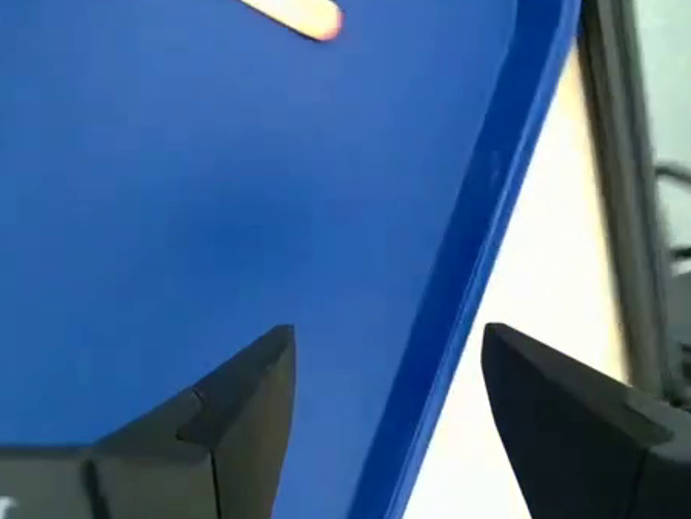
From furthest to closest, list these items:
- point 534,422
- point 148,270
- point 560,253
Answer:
point 560,253, point 148,270, point 534,422

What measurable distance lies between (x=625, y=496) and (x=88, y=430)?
0.628ft

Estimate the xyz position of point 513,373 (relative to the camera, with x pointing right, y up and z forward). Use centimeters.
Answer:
(3.0, -2.0, 8.9)

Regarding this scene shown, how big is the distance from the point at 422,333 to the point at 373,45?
0.131m

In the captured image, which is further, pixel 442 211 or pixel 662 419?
pixel 442 211

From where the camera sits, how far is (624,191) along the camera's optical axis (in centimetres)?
25.2

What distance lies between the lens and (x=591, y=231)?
10.22 inches

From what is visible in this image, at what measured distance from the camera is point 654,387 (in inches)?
10.95

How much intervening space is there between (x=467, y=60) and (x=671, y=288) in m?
0.162

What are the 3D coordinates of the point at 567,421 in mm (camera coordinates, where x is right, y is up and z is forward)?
(32, -24, 73)

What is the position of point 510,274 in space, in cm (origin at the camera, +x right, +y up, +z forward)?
(8.4, -0.8, 25.5)

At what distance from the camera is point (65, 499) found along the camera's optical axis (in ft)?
0.115

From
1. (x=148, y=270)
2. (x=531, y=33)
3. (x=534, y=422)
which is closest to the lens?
(x=534, y=422)

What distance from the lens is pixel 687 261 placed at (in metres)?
0.265

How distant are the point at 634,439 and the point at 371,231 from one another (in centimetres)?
17.0

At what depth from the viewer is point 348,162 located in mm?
215

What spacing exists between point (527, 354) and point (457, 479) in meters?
0.219

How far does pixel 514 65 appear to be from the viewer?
22.4 cm

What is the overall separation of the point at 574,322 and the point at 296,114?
185 millimetres

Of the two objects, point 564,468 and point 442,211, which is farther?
point 442,211

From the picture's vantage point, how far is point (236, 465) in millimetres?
65

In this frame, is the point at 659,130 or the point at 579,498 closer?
the point at 579,498

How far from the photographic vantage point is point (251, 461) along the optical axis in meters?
0.072
